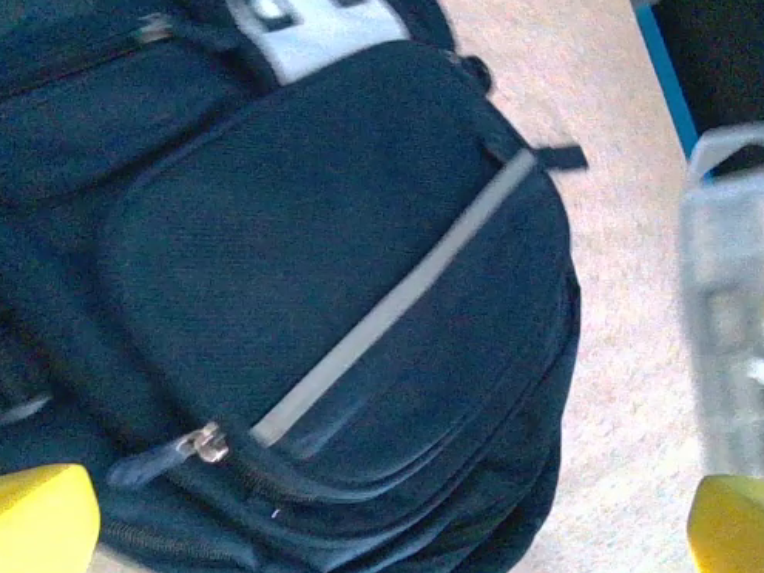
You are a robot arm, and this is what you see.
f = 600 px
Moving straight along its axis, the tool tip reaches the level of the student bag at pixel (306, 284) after 154mm.
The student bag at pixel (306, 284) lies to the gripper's left.
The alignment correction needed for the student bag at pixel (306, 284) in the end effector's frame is 36mm left and 41mm down.
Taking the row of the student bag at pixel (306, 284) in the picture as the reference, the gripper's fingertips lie below it.
